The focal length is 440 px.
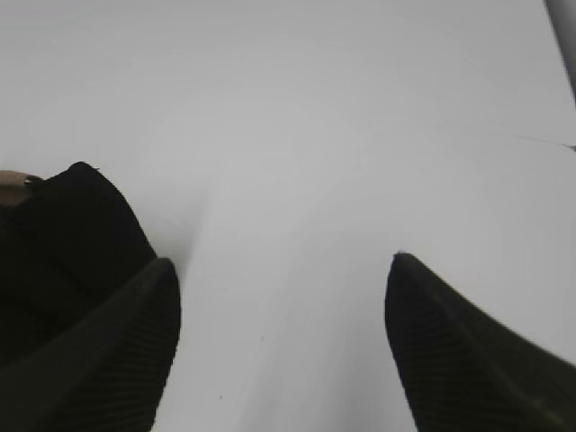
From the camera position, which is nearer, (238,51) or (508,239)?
(508,239)

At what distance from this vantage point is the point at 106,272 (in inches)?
12.64

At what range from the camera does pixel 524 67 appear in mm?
577

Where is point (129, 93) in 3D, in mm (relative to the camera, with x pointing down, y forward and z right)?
(-129, 537, -194)

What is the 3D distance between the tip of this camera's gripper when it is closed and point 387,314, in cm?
2.9

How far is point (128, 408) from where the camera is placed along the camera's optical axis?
0.09m

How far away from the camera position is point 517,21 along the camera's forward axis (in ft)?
2.08

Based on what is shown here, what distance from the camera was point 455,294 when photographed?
9.7 centimetres

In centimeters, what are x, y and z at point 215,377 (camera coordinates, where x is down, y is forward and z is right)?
(14.4, 36.0, -6.0)

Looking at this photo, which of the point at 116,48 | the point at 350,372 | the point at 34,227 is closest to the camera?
the point at 34,227

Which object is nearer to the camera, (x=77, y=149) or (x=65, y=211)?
(x=65, y=211)

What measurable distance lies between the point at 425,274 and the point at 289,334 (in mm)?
294

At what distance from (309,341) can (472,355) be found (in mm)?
319

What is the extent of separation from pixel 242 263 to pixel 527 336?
0.26m

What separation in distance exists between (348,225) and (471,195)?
0.451ft

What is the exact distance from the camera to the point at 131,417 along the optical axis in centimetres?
8.7

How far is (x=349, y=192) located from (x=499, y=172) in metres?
0.17

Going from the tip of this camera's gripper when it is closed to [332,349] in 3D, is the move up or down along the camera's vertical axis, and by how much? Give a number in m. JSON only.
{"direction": "down", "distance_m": 0.102}

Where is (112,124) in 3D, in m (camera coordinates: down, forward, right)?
(-0.086, 0.508, -0.203)

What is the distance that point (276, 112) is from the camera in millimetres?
525

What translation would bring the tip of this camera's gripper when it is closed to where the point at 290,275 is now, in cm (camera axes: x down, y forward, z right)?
(4.6, 29.0, 0.1)

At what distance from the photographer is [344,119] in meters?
0.52

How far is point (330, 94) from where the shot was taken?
0.54m

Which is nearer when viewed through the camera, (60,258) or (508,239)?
(60,258)

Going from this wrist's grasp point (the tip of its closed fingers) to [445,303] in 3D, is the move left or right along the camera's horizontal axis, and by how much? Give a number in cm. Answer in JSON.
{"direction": "right", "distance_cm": 3.3}

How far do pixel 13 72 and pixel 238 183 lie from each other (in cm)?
33.0

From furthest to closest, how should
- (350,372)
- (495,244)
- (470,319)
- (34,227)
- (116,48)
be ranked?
(116,48) > (495,244) > (350,372) > (34,227) > (470,319)
